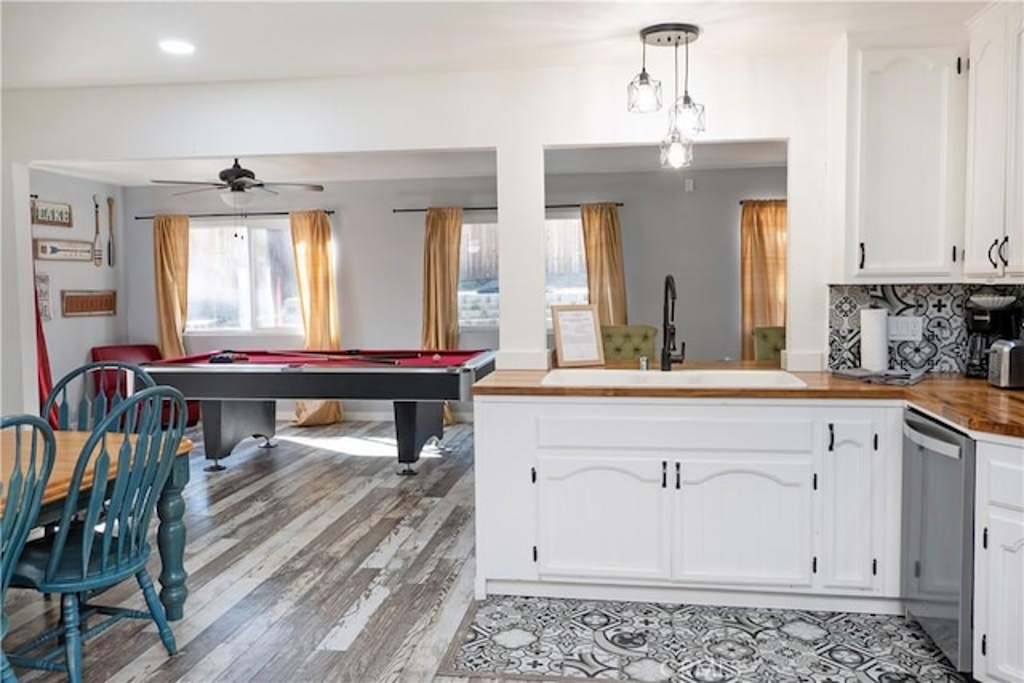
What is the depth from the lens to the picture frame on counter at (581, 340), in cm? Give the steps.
Opposite edges: (578, 304), (578, 366)
True size across the line of sight ~ 29.8 cm
Apparent size = 366 - 304 = 62 px
Focal length ~ 780 px
Depth = focal length * true size / apparent size = 780 * 29.8 / 62 = 374.9 cm
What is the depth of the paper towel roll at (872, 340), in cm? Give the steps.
Opposite edges: (873, 308), (874, 372)
True size across the line of sight ~ 27.2 cm
Apparent size = sqrt((874 - 873)**2 + (372 - 308)**2) = 64 px
Depth = focal length * true size / apparent size = 780 * 27.2 / 64 = 331.5 cm
